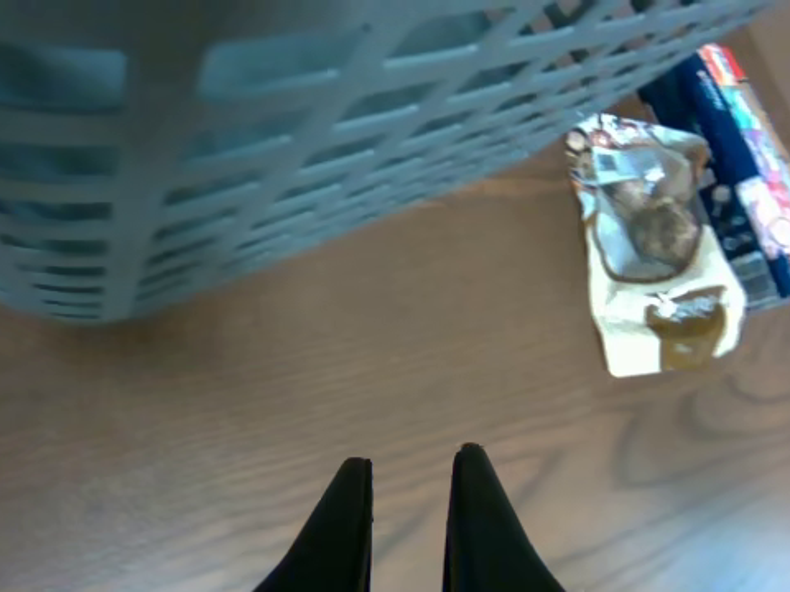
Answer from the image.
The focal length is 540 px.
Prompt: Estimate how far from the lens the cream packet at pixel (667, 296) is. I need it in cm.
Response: 41.0 cm

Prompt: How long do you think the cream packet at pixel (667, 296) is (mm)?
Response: 212 mm

